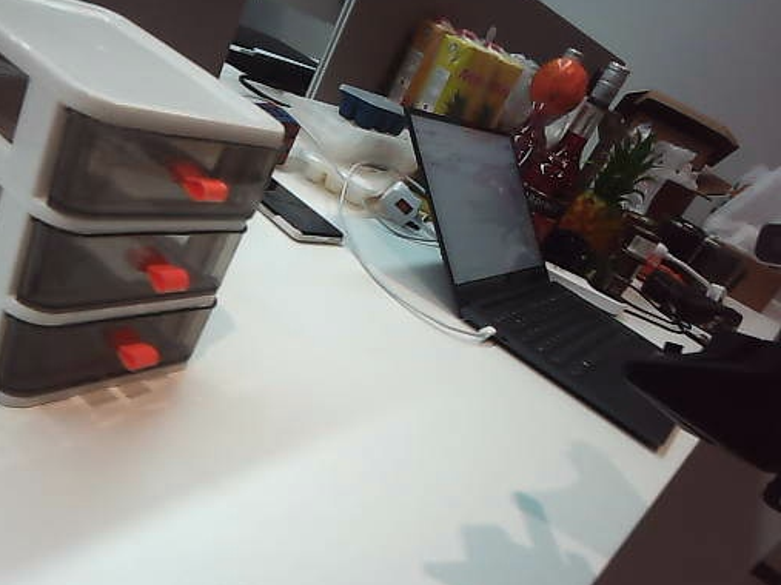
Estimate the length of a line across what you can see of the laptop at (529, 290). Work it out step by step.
Actual span ≈ 38.1 cm
Endpoints: (408, 119), (631, 435)
Apparent span = √((631 − 408)² + (435 − 119)²) = 387 px
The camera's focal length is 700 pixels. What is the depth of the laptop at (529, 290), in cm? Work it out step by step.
Distance = focal length × actual span / apparent span = 700 × 38.1 / 387 = 68.9 cm
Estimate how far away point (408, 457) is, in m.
0.447
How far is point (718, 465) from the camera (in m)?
1.520
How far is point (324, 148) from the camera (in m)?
0.905
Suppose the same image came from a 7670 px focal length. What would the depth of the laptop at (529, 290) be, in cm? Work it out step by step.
Distance = focal length × actual span / apparent span = 7670 × 38.1 / 387 = 755.1 cm
